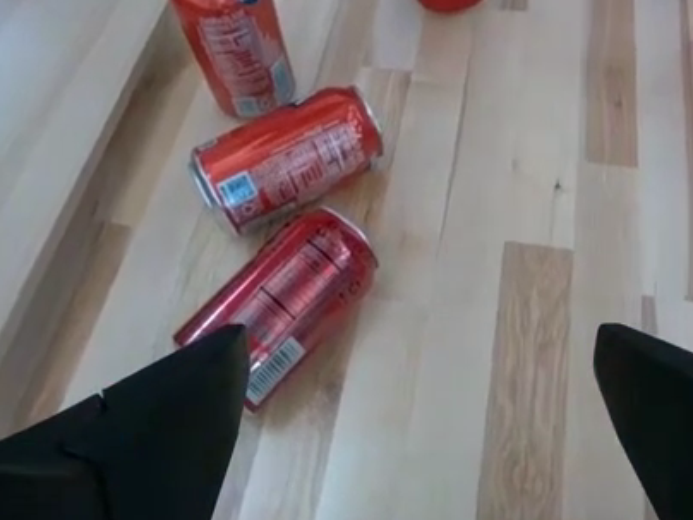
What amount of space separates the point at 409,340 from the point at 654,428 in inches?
10.24

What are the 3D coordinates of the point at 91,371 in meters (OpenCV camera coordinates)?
(-0.157, 0.069, 0.349)

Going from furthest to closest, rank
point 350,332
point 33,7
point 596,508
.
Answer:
point 33,7 > point 350,332 > point 596,508

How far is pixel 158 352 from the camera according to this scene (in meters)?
0.352

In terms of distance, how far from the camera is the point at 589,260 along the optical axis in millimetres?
362

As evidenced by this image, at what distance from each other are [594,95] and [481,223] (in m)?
0.155

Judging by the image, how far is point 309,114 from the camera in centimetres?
35.4

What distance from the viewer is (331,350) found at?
345mm

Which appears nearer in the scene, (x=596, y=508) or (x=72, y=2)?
(x=596, y=508)

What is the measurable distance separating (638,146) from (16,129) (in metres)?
0.446

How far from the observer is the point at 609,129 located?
1.345 feet

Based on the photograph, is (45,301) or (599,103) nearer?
(45,301)

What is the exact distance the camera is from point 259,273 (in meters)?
0.308

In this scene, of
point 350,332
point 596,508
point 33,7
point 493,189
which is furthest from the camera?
point 33,7

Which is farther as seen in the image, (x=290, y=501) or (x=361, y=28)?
(x=361, y=28)

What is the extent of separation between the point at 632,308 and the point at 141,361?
1.018 ft

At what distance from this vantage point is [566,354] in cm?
33.3

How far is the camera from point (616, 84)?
43.1 centimetres

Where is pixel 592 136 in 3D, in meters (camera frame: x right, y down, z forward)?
(0.186, -0.093, 0.408)

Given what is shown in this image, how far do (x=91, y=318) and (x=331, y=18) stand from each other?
31.7cm

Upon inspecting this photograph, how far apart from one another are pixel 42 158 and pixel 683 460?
403 millimetres

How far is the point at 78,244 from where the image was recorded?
0.393 meters

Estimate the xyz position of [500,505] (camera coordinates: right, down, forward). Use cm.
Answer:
(8.3, 13.3, 29.8)
